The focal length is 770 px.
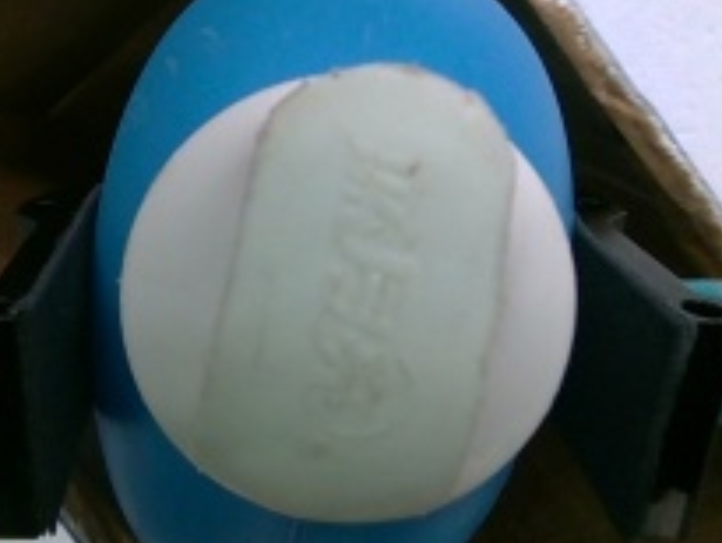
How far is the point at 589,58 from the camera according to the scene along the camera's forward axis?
0.324ft

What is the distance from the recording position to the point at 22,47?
159 millimetres

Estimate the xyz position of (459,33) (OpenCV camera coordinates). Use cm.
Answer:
(1.0, -2.5, 8.1)

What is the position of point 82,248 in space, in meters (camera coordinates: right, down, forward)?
(-0.033, -0.003, 0.087)

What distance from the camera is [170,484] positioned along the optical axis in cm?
8.6

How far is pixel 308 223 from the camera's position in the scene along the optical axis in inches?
2.57

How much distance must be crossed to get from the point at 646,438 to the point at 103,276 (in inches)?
2.37

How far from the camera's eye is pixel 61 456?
0.267ft

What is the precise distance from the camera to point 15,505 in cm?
7.6

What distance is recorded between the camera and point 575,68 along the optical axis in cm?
9.9

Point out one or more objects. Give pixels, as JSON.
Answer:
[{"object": "blue bottle", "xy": [325, 26]}]

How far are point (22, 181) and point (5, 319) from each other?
0.383 feet

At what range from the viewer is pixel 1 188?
15.6 cm

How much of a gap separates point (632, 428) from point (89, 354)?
61mm

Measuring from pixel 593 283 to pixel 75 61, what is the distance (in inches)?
6.74
